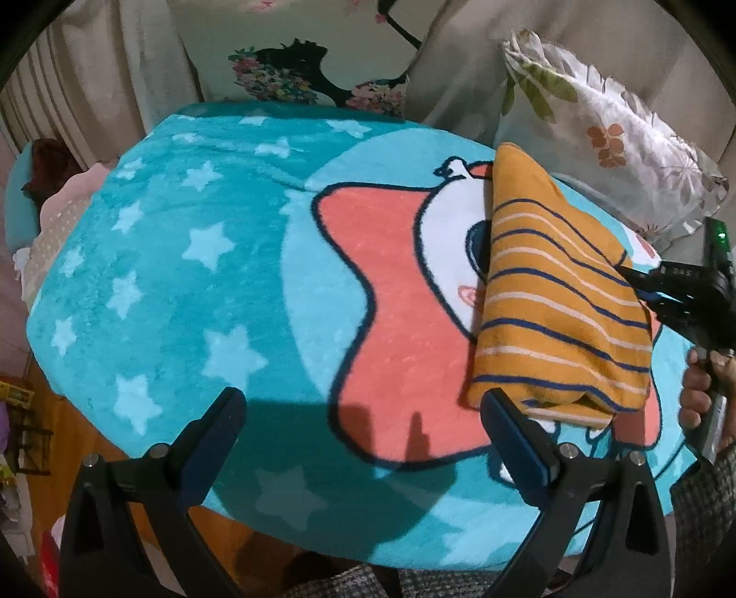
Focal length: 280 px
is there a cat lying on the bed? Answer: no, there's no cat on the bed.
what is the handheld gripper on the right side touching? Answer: the folded striped mustard cloth
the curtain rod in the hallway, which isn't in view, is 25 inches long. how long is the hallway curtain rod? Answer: 25 inches
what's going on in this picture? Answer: a folded mustard cloth with blue and white stripes lies on a bed with a teal star and cartoon blanket, with black gripper jaws at the bottom and another handheld gripper at the right.
Less than 400 mm from the camera: is that where the teal star-patterned fleece blanket seen at 193,258 is? Answer: Yep
